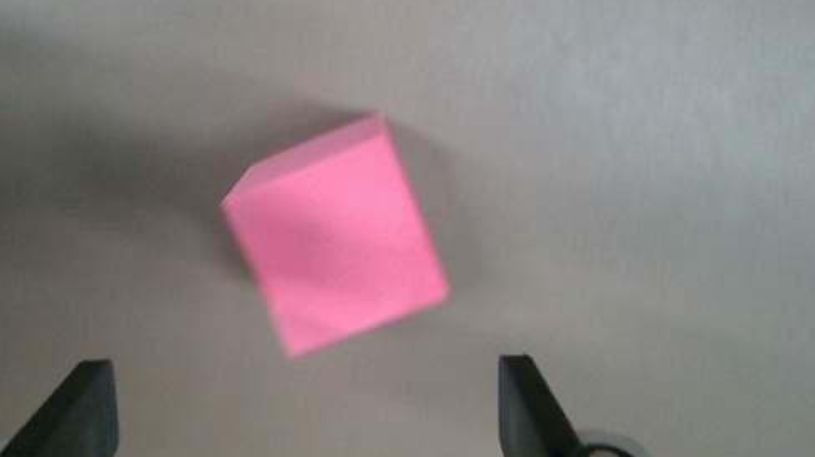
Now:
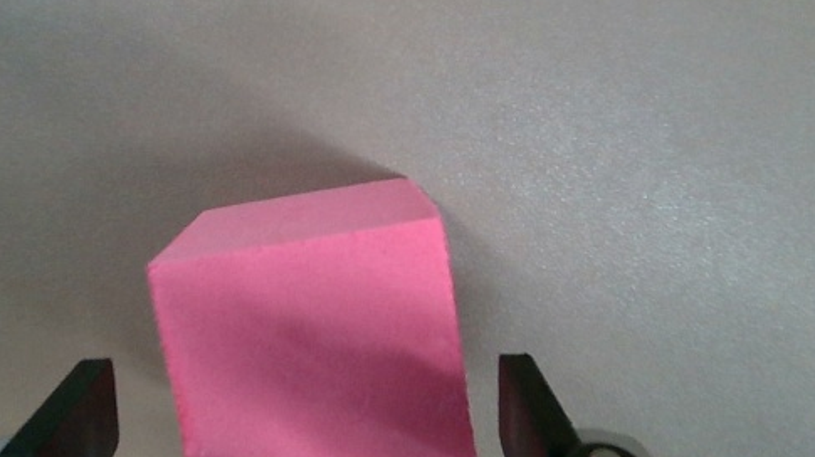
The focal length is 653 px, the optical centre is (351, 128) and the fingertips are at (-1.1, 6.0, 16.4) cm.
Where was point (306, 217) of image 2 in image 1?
[311, 154]
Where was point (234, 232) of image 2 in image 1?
[269, 173]
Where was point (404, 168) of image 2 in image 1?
[374, 106]
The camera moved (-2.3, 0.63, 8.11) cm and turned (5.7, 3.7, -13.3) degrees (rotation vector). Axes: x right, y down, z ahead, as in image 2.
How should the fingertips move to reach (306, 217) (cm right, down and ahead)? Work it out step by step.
In image 1: (311, 154)
Lens distortion: small
With the camera's turn undone = (311, 154) rotated by (-5.7, -3.7, 13.3) degrees = (256, 204)
Parallax in x = 256 - 306 = -50 px
Pixels from centre = 256 - 351 = -95 px
Depth = (focal length · move right - pixels from centre · move ahead) / parallax = (653 · (-2.3) - (-95) · 8.11) / (-50) = (-1501.9 - (-770.45)) / (-50) = -731.45 / (-50) = 14.6 cm
Right of the camera = (x - centre x) · depth / focal length = (306 - 351) · 14.6 / 653 = -1.0 cm
Down from the camera = (y - centre y) · depth / focal length = (217 - 128) · 14.6 / 653 = 2.0 cm
Offset = (right, down, depth) - fingertips = (-1.0, 2.0, 14.6) - (-1.1, 6.0, 16.4) = (0.1, -4.0, -1.8) cm
Would the fingertips close on that exact spot? no
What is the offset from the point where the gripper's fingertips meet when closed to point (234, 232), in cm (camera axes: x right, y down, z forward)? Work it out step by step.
In image 1: (269, 173)
Lens distortion: small
With the camera's turn undone = (269, 173) rotated by (-5.7, -3.7, 13.3) degrees = (209, 214)
Parallax in x = 209 - 234 = -25 px
Pixels from centre = 209 - 351 = -142 px
Depth = (focal length · move right - pixels from centre · move ahead) / parallax = (653 · (-2.3) - (-142) · 8.11) / (-25) = (-1501.9 - (-1151.62)) / (-25) = -350.28 / (-25) = 14.0 cm
Right of the camera = (x - centre x) · depth / focal length = (234 - 351) · 14.0 / 653 = -2.5 cm
Down from the camera = (y - centre y) · depth / focal length = (232 - 128) · 14.0 / 653 = 2.2 cm
Offset = (right, down, depth) - fingertips = (-2.5, 2.2, 14.0) - (-1.1, 6.0, 16.4) = (-1.4, -3.8, -2.4) cm
Would the fingertips close on that exact spot? no
